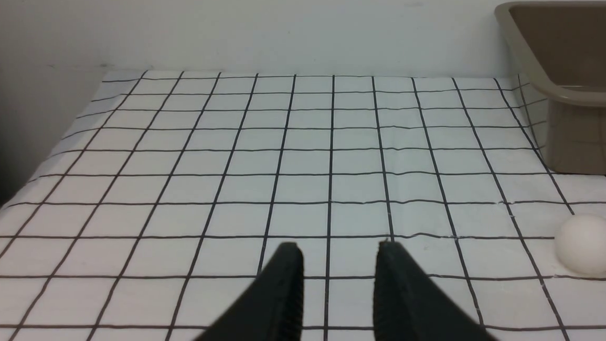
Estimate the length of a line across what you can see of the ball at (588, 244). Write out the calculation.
Physical span ≈ 4.2 cm
Edge pixels: (588, 214), (588, 274)
Span in the image = 274 − 214 = 60 px
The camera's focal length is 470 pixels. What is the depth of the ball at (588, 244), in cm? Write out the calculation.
Depth = focal length × physical span ÷ span in the image = 470 × 4.2 ÷ 60 = 32.9 cm
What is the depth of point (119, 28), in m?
0.566
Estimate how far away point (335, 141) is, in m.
0.453
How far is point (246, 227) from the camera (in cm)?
35.7
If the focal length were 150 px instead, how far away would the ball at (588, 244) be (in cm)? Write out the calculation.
Depth = focal length × physical span ÷ span in the image = 150 × 4.2 ÷ 60 = 10.5 cm
